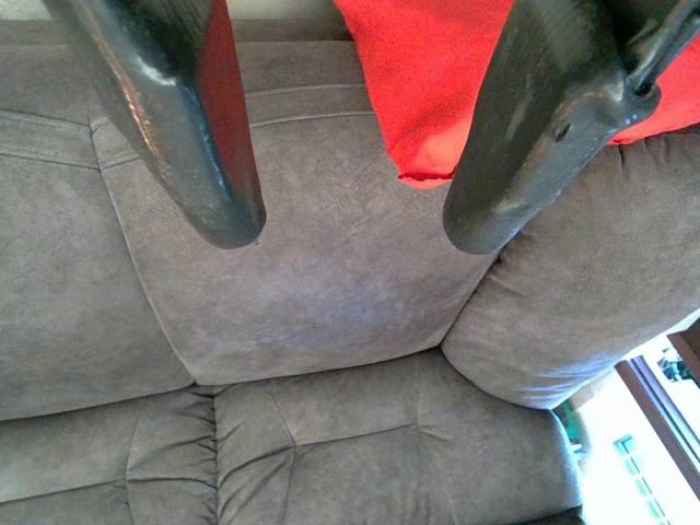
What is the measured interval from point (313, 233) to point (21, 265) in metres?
0.31

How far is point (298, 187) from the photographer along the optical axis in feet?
1.48

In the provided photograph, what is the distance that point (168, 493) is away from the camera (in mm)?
736

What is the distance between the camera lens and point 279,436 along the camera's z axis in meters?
0.78

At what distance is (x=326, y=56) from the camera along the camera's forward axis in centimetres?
48.9

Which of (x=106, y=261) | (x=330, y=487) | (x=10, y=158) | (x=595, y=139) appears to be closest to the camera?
(x=595, y=139)

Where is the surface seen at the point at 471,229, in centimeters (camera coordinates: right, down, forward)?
(2.6, -0.7, 9.5)

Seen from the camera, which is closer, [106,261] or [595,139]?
[595,139]

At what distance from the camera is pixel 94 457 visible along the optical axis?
0.72m

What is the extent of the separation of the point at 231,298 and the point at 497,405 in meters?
0.55

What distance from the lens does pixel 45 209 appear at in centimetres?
42.5

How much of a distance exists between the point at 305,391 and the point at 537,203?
771 millimetres

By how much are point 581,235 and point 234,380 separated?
61.1 centimetres

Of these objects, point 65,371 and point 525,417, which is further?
point 525,417

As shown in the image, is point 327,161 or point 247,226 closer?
point 247,226

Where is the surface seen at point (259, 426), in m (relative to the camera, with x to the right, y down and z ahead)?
(-0.169, 0.299, 0.780)

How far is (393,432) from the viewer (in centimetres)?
78.5

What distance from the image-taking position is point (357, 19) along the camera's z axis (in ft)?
1.46

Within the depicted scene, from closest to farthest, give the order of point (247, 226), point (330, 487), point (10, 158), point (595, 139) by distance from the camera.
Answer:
point (595, 139) → point (247, 226) → point (10, 158) → point (330, 487)

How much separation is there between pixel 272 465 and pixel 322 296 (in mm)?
383

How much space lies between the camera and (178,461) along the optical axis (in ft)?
2.48

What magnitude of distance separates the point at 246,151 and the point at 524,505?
901mm

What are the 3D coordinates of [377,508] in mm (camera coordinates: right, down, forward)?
(44, 431, 746)
